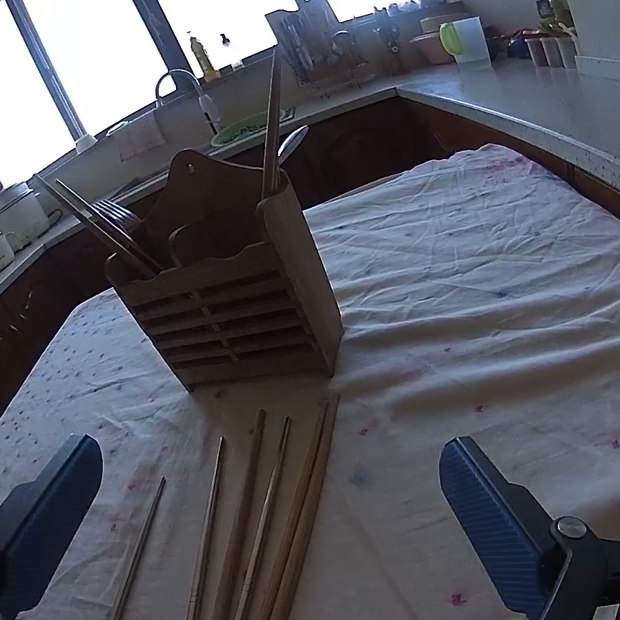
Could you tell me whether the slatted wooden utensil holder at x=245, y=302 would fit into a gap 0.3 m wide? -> yes
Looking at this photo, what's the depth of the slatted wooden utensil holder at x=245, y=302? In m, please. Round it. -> 0.30 m
